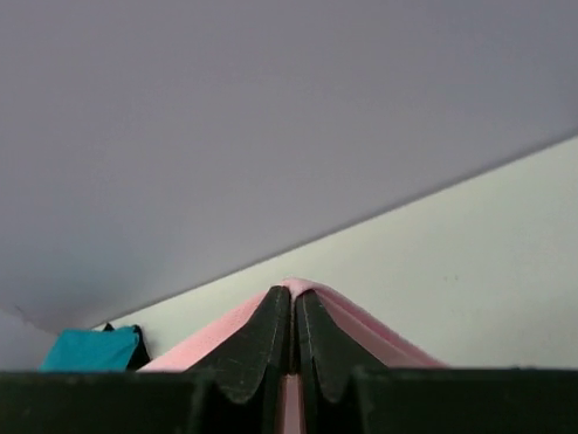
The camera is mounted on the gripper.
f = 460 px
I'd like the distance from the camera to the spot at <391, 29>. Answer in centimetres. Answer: 58.0 cm
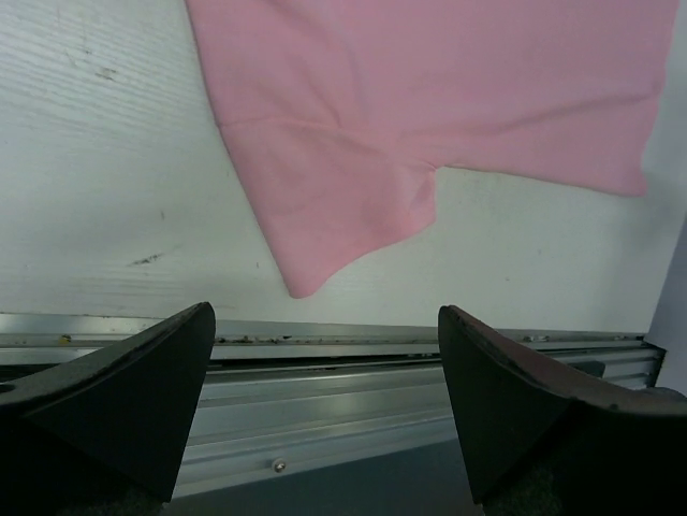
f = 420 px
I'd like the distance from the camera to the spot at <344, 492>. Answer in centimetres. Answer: 39.8 cm
